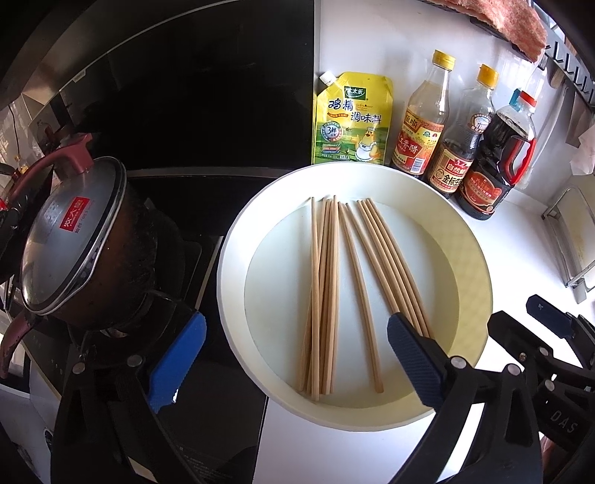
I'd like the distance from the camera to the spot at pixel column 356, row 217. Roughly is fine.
Approximately 29 cm.
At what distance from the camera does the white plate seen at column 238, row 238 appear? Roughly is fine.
Approximately 23 cm.
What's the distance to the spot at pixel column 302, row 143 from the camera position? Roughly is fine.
Approximately 32 cm.
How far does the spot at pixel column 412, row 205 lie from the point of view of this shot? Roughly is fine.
Approximately 28 cm.
